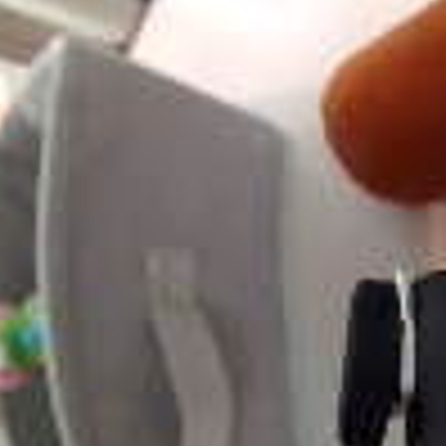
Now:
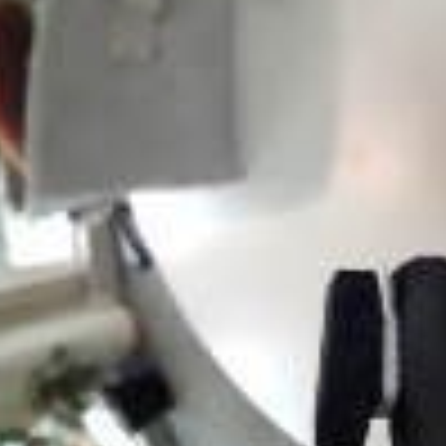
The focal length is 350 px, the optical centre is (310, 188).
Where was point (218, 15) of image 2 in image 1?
[277, 400]
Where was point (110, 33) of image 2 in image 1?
out of view
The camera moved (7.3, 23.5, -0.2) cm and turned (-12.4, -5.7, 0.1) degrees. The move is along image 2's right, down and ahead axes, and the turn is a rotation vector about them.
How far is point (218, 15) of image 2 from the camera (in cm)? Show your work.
Match in image 1: (277, 400)
Lens distortion: too large to triangulate
Depth by eye: about 25.2 cm
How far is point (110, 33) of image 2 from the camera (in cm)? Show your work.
Match in image 1: out of view, so can't triangulate
Depth by eye: about 18.9 cm
